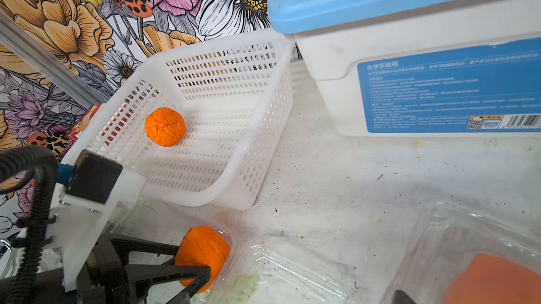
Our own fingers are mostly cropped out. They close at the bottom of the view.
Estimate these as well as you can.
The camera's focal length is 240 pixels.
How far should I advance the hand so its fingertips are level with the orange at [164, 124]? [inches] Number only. 14.0
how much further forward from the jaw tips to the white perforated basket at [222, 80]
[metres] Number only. 0.410
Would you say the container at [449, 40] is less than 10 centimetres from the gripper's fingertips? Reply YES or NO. NO
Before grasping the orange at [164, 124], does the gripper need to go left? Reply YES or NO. YES
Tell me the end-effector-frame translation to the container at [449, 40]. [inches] 4.9 to the right, 3.4 up and 5.7 forward
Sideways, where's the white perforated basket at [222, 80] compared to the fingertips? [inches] 5.1 to the left
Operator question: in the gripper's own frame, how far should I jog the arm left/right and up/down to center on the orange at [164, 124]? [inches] 9.1 to the left and 1.7 down
